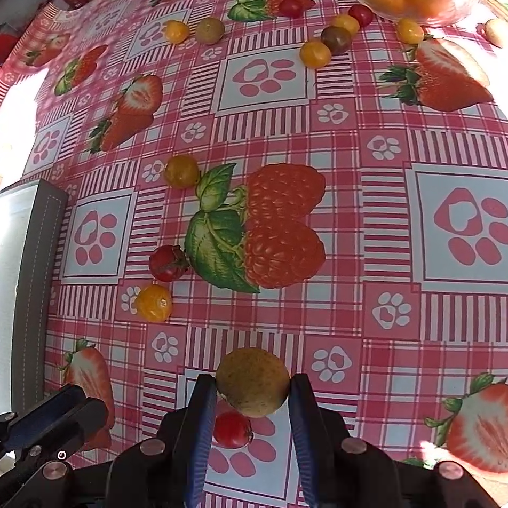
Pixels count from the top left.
Of the two ends of the x-interval covering the red tomato-like fruit @ (168, 262) and the yellow-green round fruit @ (254, 377), which, right or left, is set by the red tomato-like fruit @ (168, 262)? Left
Suppose a coordinate system puts the red tomato-like fruit @ (168, 262) at a higher x than the yellow-green round fruit @ (254, 377). Toward which image side, left or right, does x increase? Left
In a camera frame with z pointing forward, is the z-offset from the yellow-green round fruit @ (254, 377) to the red tomato-like fruit @ (168, 262) positive or negative? Positive
